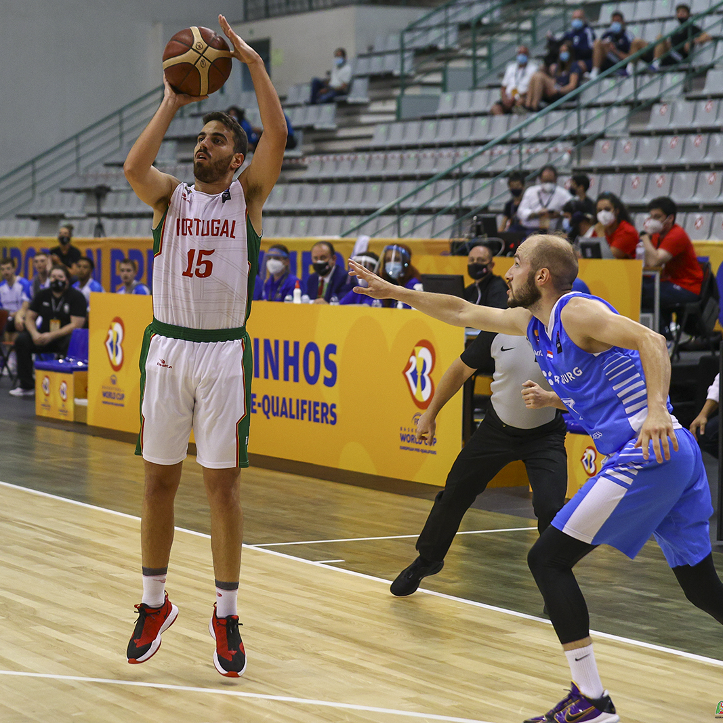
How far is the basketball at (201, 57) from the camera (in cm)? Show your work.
Edge pixels: (163, 56), (233, 55)
Actual size ~ 26.3 cm
Size in pixels = sqrt((233 - 163)**2 + (56 - 55)**2) = 70 px
Focal length ~ 1280 px
Depth = focal length * actual size / size in pixels = 1280 * 26.3 / 70 = 480.9 cm
